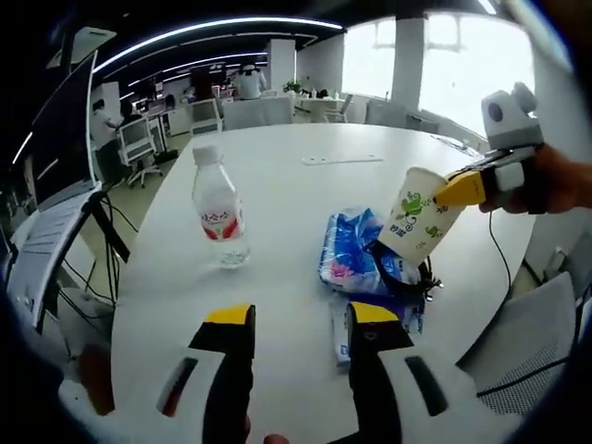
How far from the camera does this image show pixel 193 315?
0.202m

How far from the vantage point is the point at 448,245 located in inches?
12.15

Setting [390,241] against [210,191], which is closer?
[390,241]

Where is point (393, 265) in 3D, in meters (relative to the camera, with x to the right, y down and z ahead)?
(0.137, 0.066, 0.265)

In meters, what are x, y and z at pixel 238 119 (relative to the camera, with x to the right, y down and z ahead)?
(-0.379, -0.600, 1.006)

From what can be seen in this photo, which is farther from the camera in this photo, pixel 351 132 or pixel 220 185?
pixel 351 132

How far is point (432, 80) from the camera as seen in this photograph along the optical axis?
5.795 ft

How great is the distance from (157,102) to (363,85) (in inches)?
153.27

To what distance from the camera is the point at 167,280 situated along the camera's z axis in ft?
0.780

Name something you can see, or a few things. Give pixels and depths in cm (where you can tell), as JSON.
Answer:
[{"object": "smaller blue-white flat pack", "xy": [344, 337]}, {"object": "big white round-ended table", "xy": [277, 185], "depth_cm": 45.9}, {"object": "black cord", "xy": [426, 277]}]

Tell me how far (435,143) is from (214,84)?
3.209 meters

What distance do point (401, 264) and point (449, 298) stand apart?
4.03 inches

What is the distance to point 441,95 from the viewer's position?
5.777 feet

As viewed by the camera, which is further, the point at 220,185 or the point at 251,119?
the point at 251,119

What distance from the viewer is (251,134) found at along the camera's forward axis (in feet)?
2.805

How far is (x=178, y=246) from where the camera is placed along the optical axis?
293 millimetres

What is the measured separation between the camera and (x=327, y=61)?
3.889 meters

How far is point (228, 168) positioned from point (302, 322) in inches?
18.85
